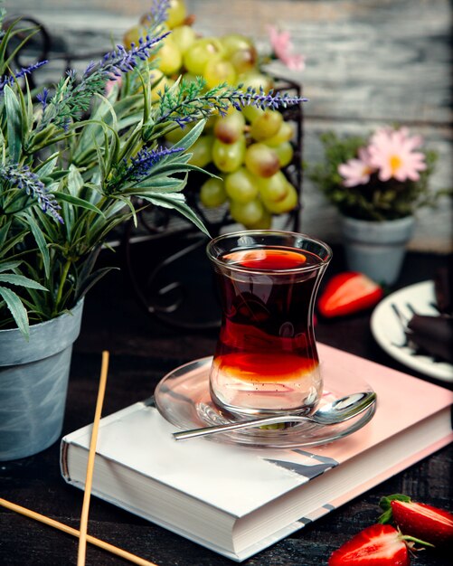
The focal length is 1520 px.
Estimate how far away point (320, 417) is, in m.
0.71
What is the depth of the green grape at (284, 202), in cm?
88.3
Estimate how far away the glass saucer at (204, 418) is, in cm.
72.5
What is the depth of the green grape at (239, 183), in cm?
86.3
